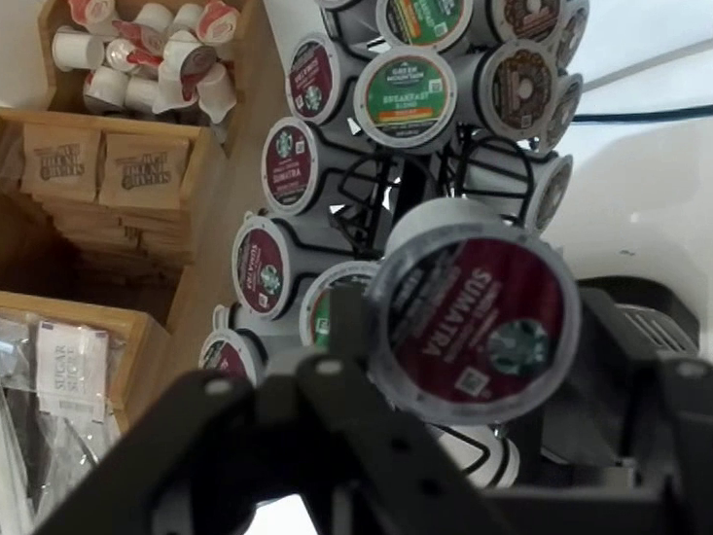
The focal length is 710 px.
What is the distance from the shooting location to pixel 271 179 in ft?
1.21

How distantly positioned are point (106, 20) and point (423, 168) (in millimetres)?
337

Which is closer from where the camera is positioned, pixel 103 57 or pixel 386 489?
pixel 386 489

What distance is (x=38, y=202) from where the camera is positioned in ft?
1.71

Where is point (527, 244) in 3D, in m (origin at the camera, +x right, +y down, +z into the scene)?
(0.036, -0.005, 0.152)

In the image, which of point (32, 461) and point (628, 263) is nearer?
point (32, 461)

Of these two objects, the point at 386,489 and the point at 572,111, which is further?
the point at 572,111

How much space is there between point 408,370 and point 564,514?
0.07m

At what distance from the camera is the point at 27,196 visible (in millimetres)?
511

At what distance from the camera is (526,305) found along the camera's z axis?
156mm

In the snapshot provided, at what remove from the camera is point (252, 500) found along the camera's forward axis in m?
0.12

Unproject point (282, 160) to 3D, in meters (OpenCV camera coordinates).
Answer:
(-0.038, -0.055, 0.364)

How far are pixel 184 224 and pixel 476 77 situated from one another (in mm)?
217

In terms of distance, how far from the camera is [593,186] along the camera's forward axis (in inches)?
26.63

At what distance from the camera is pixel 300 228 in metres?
0.36

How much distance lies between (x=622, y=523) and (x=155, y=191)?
43.0cm

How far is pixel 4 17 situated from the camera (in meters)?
0.56

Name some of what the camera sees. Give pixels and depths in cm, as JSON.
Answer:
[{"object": "green-lidded pod", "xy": [404, 98], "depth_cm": 34.6}, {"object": "coffee capsule", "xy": [476, 326], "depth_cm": 15.6}]
